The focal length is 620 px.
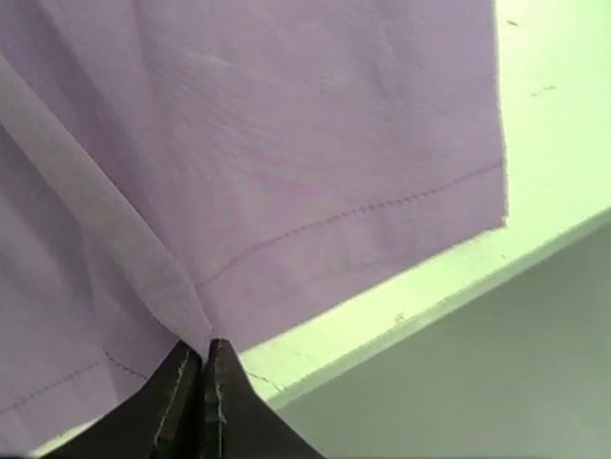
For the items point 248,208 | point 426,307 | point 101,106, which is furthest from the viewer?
point 426,307

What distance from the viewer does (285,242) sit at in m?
0.186

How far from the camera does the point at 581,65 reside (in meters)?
0.188

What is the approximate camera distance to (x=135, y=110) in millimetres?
154

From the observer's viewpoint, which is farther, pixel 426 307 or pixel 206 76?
pixel 426 307

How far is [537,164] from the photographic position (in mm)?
200

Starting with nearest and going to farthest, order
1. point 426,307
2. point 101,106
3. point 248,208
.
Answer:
point 101,106
point 248,208
point 426,307

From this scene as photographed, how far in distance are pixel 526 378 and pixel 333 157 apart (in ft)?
0.365

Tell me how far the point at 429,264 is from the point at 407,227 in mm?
18

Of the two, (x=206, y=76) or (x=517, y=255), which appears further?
(x=517, y=255)

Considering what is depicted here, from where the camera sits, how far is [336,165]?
0.180 meters

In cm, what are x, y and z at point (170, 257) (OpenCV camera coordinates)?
(-3.8, 0.8, 17.1)

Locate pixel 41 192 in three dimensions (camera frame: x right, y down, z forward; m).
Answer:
(-0.068, -0.010, 0.154)

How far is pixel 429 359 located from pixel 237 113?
12.0 cm

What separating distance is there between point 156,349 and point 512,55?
0.131m

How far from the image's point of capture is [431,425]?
226mm

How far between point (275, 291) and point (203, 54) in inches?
2.93

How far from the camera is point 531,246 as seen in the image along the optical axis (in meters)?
0.217

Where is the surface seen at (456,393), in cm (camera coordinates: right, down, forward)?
(5.5, 6.0, 22.7)

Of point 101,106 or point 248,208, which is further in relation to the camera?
point 248,208

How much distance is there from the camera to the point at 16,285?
163 mm

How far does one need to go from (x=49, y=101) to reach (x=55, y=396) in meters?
0.093

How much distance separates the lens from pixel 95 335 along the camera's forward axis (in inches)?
6.96
